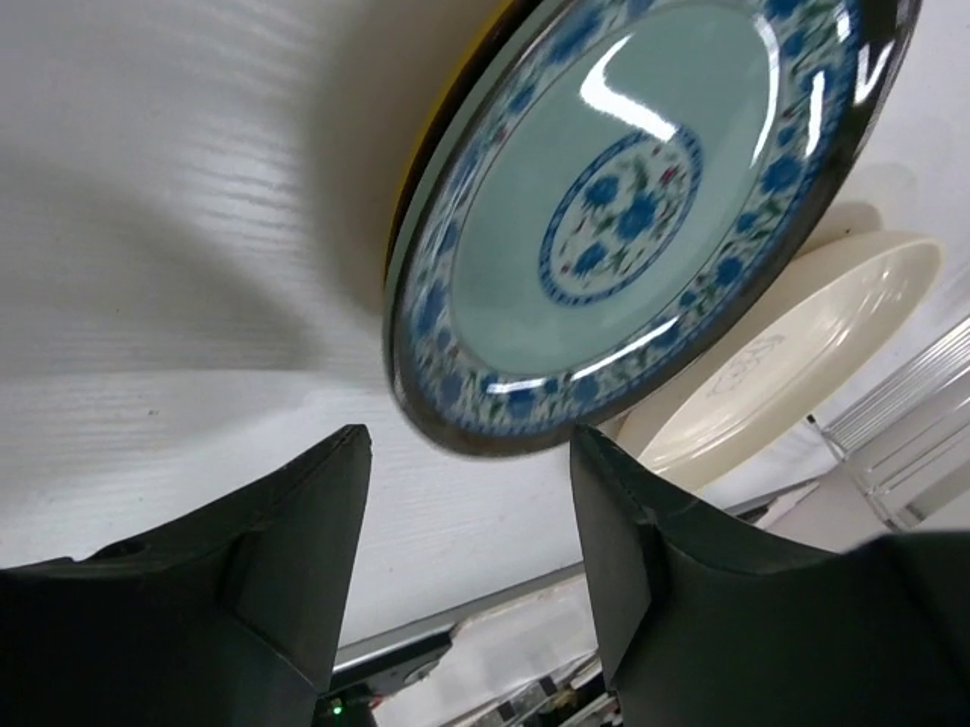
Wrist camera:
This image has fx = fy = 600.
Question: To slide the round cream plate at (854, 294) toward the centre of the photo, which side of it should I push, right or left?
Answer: Right.

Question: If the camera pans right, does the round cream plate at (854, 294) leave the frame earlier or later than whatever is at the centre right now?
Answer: Later.

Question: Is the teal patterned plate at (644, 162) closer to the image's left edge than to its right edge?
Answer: No.

